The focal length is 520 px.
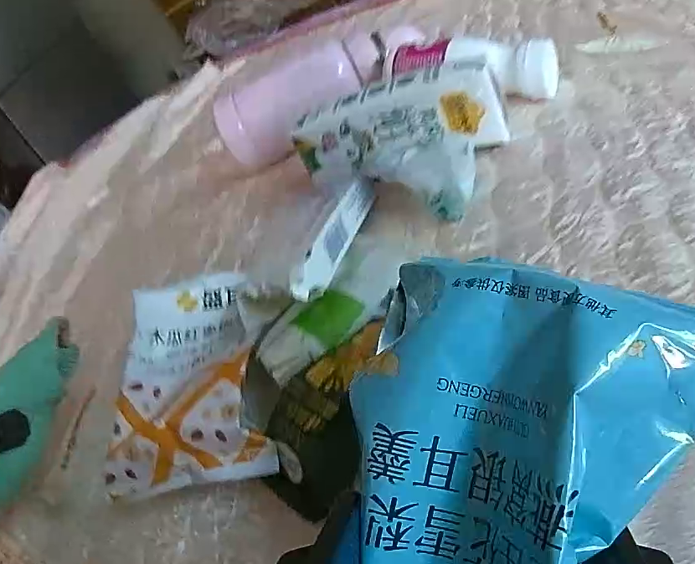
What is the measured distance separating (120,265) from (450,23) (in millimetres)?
390

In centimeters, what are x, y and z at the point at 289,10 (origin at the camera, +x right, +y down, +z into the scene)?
(-21.4, -82.1, 140.8)

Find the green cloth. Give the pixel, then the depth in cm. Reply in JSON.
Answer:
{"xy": [33, 376], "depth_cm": 23.1}

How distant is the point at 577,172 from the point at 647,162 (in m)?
0.036

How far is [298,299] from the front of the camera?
201mm

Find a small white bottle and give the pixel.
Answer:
(486, 62)

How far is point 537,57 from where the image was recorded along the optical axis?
0.912ft

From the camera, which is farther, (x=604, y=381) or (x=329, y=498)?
(x=329, y=498)

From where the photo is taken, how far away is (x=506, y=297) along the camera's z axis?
10.0cm

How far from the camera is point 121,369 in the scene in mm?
321

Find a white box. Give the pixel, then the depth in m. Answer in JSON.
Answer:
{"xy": [335, 238], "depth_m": 0.225}

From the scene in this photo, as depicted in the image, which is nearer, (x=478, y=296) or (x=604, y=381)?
(x=604, y=381)

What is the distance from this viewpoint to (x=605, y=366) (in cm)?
8.0

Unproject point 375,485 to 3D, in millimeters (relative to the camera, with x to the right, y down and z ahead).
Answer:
(5, 41, 99)

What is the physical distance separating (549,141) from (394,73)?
0.115 meters

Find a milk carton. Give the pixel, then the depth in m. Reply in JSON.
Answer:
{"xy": [402, 125], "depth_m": 0.276}

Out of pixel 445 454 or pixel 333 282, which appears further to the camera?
pixel 333 282

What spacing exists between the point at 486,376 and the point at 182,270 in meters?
0.306

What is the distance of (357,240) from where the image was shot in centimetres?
24.7

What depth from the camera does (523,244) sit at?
0.714 feet

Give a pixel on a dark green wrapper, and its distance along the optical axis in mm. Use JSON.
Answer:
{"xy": [310, 401], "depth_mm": 184}

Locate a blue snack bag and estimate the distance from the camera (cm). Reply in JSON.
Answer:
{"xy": [511, 451], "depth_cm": 8.6}

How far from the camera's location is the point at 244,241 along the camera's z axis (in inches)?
13.37
